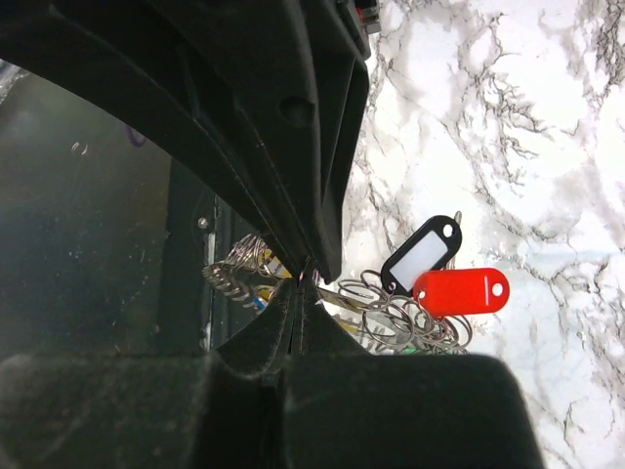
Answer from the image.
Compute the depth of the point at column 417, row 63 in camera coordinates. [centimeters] 40.7 cm
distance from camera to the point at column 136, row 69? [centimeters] 7.4 cm
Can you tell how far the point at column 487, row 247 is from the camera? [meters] 0.328 m
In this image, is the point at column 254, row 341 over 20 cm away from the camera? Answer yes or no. no
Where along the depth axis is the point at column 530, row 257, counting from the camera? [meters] 0.316 m
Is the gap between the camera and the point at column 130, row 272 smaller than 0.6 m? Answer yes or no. yes
